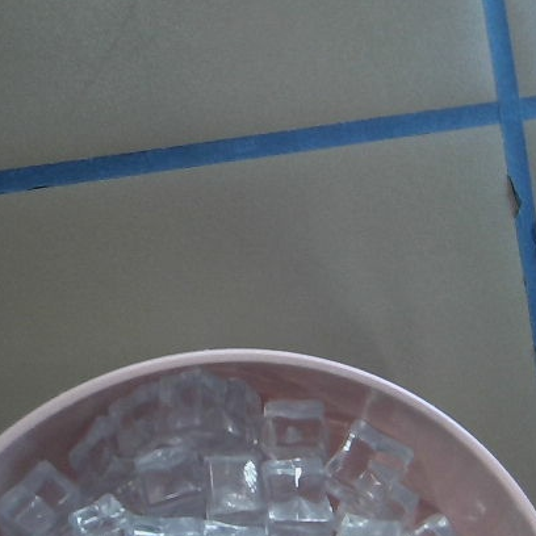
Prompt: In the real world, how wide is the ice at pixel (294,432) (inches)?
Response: about 0.9 in

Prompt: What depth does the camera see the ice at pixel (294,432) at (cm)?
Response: about 21.5 cm

